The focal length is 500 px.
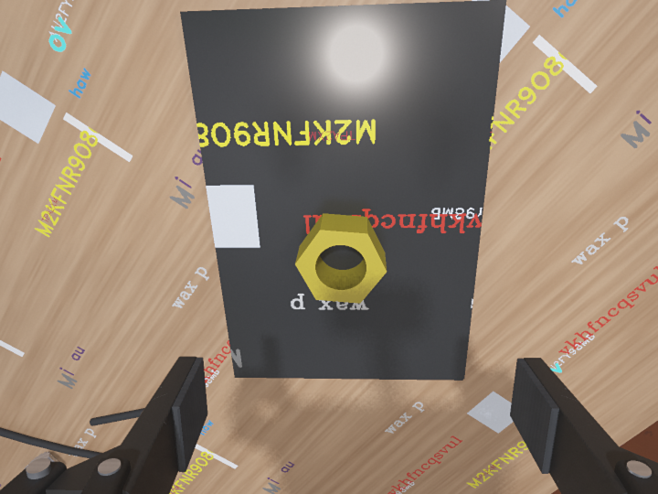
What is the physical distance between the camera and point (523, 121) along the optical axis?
236 mm

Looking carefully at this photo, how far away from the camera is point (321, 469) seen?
0.348 meters

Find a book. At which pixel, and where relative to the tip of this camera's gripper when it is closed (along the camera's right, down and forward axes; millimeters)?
(350,149), offset (1, -90, 77)

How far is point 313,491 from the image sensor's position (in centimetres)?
35.9

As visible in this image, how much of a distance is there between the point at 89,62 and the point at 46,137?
0.047 metres

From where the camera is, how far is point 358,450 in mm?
338

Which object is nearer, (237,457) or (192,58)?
(192,58)

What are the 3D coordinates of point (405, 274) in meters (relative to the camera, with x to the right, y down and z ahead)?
(0.040, 0.015, 0.264)

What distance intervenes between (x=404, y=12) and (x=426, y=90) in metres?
0.033

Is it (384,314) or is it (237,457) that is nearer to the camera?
(384,314)

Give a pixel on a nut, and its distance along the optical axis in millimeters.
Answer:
(334, 278), 255 millimeters

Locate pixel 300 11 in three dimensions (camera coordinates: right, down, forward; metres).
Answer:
(-0.012, -0.099, 0.211)

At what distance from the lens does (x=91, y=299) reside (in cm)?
29.5

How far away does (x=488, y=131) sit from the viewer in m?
0.228

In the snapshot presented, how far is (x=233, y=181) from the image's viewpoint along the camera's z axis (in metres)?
0.246

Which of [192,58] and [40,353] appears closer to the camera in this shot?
[192,58]

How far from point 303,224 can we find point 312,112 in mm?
56

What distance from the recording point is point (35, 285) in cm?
29.3

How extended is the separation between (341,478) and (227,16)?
0.986ft
